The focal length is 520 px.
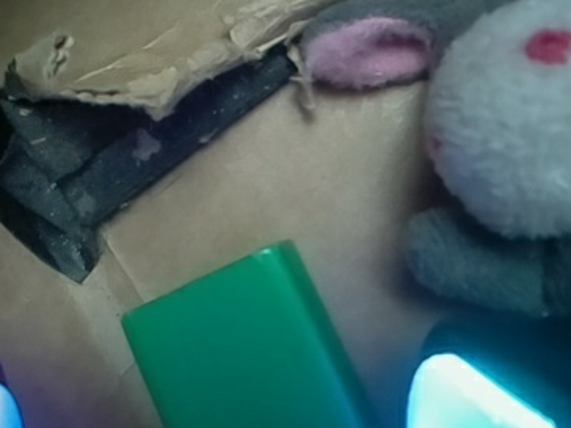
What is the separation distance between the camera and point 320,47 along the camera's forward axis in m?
0.084

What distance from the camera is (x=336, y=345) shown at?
0.270 feet

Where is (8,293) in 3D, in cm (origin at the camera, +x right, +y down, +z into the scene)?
(-5.0, 1.5, 8.8)

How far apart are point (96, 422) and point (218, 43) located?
71mm

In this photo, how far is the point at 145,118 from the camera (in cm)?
8.8

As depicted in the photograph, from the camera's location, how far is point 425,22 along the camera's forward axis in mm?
80

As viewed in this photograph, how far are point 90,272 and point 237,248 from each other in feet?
0.099

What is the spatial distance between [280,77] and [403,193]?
2.9 centimetres

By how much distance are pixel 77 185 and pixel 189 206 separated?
21 millimetres

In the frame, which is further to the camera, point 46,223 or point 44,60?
point 46,223

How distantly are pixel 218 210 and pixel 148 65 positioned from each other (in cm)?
2.9

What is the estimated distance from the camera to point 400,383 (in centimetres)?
9.0

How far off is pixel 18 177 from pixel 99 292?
27 millimetres

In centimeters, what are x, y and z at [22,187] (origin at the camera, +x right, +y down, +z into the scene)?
(-4.8, -0.5, 9.0)

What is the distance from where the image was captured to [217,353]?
0.260ft

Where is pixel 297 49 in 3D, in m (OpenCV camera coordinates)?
(0.002, -0.027, 0.086)

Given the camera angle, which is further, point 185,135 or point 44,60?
point 185,135

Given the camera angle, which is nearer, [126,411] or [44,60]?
[44,60]

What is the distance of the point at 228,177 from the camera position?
0.095 m

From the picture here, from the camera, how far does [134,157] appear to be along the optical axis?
0.090 meters

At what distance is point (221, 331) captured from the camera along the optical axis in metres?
0.079
